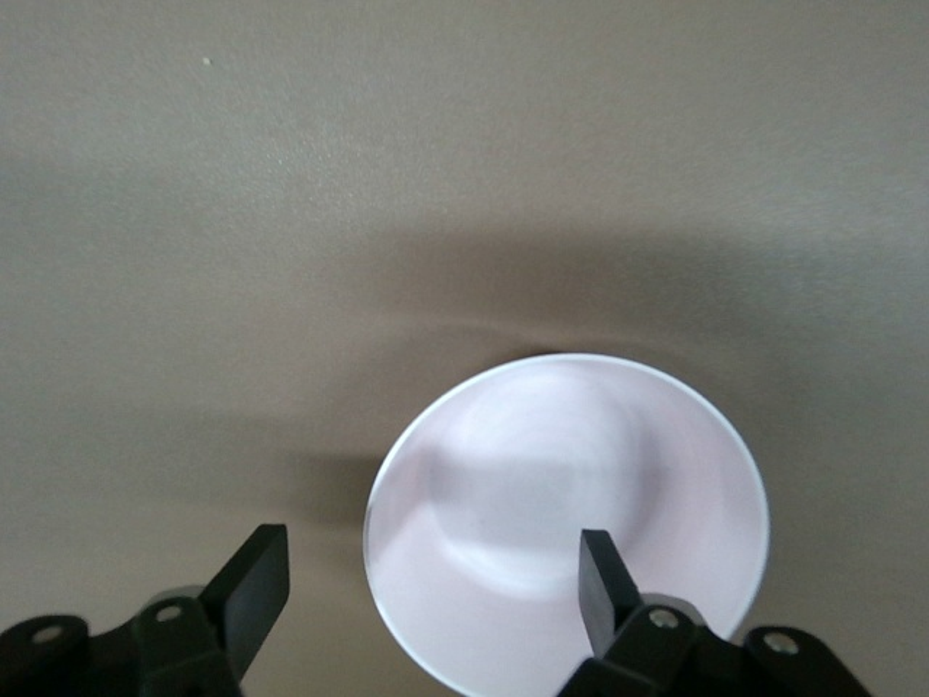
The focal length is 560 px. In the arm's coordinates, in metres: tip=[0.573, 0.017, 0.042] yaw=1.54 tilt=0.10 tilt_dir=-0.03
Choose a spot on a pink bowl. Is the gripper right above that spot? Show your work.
Pink bowl: pixel (566, 508)
Where the gripper would land: (440, 509)
Offset right in the image ≈ 0.045 m
Offset up in the image ≈ -0.002 m
Image right, in the arm's axes = (cos(yaw), sin(yaw)) = (cos(1.54), sin(1.54)) = (0.031, 1.000)
Image up, in the arm's axes = (-sin(yaw), cos(yaw)) = (-1.000, 0.031)
Move = offset right * image right + offset up * image up = 0.045 * (0.031, 1.000) + (-0.002) * (-1.000, 0.031) = (0.003, 0.045) m
Target = tip + move = (0.573, 0.017) + (0.003, 0.045) = (0.576, 0.062) m
Distance to move = sqrt(0.003^2 + 0.045^2) = 0.045 m
Lined up (within 0.02 m)? 0.045 >= 0.02, so no
